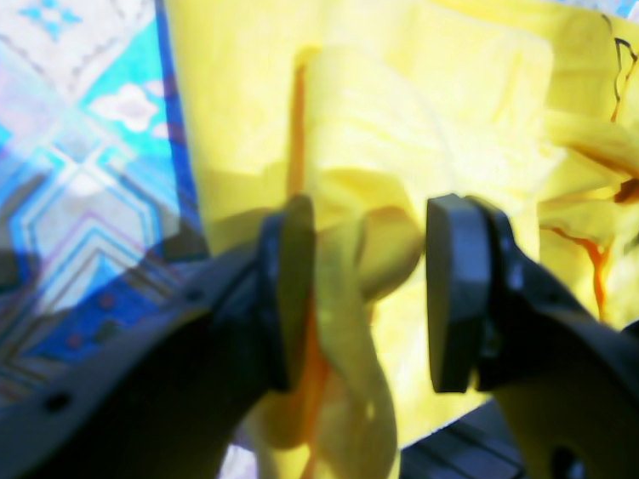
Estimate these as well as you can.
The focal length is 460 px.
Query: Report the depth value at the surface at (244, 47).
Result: ~145 millimeters
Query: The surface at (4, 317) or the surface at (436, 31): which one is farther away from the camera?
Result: the surface at (436, 31)
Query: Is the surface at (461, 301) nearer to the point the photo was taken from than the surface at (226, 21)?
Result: yes
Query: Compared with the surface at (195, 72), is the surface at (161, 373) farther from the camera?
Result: no
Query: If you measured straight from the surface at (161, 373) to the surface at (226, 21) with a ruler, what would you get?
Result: ~110 millimeters
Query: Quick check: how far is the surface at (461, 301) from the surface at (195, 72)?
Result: ~104 millimeters
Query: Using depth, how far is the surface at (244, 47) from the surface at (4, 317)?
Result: ~100 millimeters
